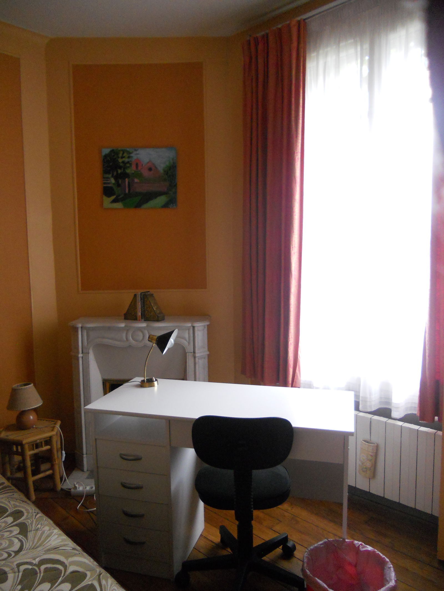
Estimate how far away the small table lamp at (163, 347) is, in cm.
235.7
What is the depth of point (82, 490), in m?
2.757
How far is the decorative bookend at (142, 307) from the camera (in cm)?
303.6
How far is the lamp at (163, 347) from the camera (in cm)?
235.7
